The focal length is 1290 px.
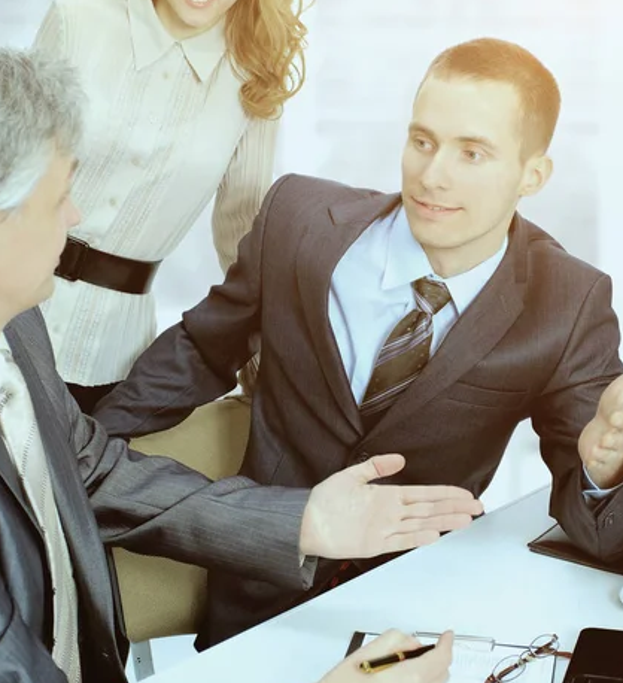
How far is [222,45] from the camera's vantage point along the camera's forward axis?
255 cm

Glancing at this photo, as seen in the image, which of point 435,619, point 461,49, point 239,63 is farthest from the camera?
point 239,63

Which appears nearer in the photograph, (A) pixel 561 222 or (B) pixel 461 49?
(B) pixel 461 49

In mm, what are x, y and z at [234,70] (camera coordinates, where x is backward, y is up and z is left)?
(-2536, 533, 151)

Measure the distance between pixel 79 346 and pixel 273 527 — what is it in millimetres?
1007

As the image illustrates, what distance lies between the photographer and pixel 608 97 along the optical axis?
3881 mm

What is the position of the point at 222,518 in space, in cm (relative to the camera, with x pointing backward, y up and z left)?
(-169, -23, 12)

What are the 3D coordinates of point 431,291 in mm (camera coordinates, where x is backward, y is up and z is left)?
(-2037, 79, -189)

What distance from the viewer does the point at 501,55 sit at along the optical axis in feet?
6.56

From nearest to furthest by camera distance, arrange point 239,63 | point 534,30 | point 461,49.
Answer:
point 461,49 → point 239,63 → point 534,30

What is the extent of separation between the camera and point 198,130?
2503mm

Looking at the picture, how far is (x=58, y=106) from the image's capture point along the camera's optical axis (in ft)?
4.36

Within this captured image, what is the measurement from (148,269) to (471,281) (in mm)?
833

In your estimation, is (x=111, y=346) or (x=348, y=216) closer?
(x=348, y=216)

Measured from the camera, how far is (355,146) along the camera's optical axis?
3.95 metres

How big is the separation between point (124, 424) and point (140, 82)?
723mm

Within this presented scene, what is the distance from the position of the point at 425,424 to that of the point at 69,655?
693mm

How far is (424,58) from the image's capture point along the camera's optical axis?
391 centimetres

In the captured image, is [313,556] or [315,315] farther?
[315,315]

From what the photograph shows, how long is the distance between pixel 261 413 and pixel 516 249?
494 millimetres

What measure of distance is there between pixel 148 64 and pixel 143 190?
0.79ft

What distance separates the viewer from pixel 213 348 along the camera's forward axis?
220 cm

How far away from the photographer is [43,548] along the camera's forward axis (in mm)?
1388
